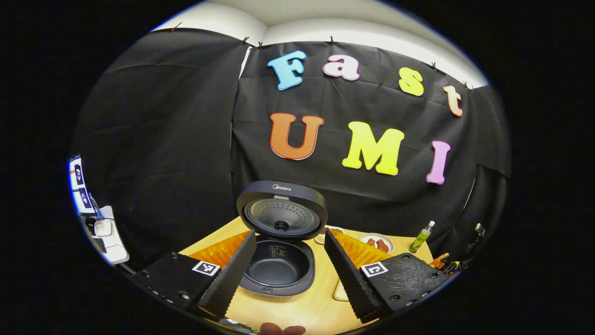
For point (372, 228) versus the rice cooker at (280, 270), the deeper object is point (372, 228).
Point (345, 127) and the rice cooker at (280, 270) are 79.9cm apart.
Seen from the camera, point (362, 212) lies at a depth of 77.0cm.
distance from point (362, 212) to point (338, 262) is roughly 78.6cm
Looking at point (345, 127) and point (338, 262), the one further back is point (345, 127).
